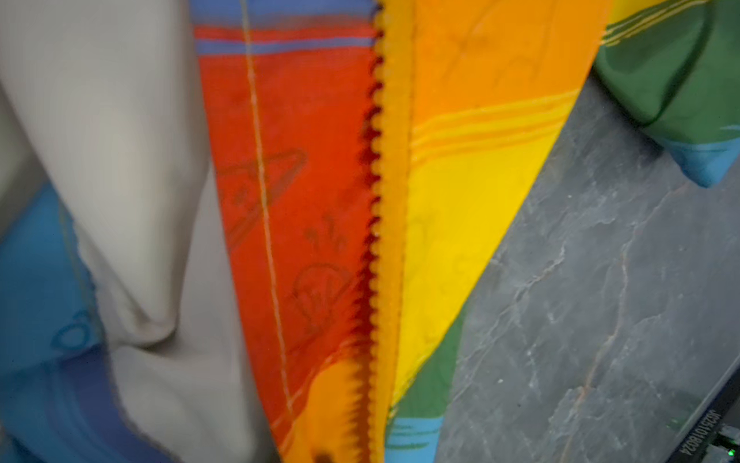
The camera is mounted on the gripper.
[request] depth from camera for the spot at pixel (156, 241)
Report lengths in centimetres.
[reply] 6.7 centimetres.
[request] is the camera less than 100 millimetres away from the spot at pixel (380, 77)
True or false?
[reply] True.
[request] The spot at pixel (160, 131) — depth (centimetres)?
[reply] 6.4 centimetres.
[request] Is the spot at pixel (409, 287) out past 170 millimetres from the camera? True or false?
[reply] False.
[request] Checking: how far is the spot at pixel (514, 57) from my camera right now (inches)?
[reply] 3.6 inches.
